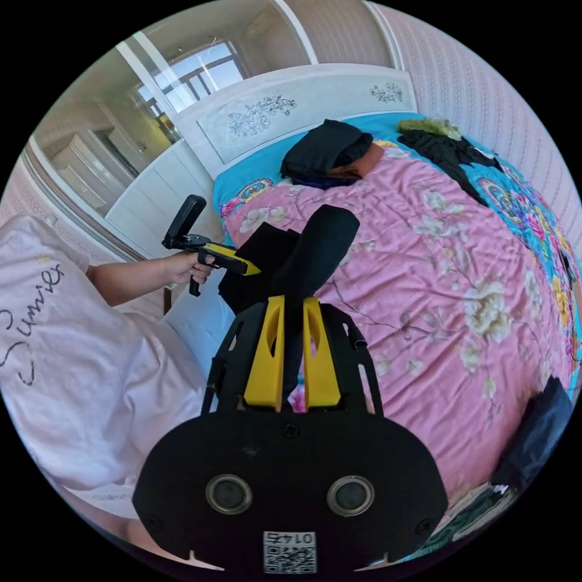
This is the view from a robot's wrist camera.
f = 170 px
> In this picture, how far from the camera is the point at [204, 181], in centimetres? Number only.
88
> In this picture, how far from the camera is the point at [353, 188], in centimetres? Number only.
43
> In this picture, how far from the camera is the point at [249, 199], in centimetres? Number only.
58
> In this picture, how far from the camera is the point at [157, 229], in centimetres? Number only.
97
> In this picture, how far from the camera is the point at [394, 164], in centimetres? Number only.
43
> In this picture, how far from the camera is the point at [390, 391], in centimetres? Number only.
24
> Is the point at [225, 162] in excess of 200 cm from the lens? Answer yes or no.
no
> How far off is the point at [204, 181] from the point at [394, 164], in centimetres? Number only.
109
